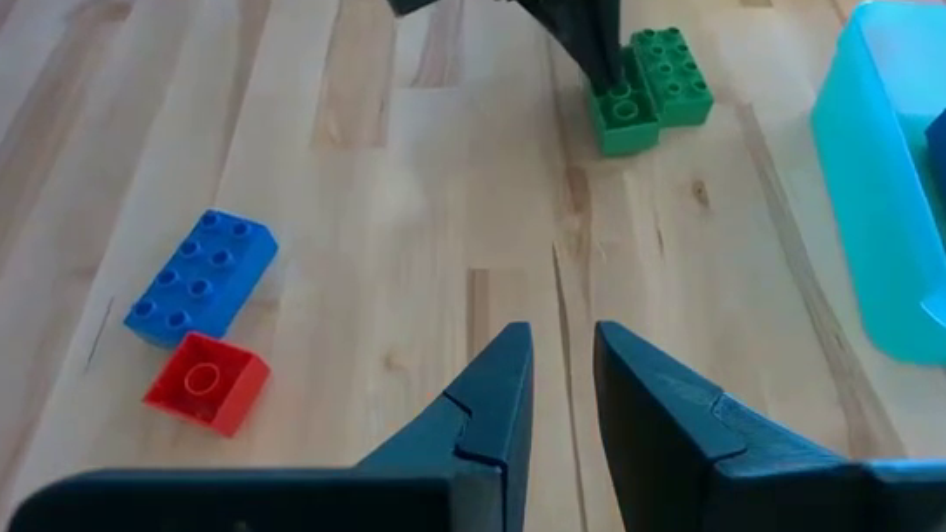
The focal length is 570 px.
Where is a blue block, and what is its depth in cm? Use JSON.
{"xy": [202, 274], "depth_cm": 24.8}
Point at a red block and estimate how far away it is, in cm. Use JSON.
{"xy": [209, 381], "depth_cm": 22.9}
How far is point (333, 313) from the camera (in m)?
0.264
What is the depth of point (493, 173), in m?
0.311
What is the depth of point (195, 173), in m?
0.303
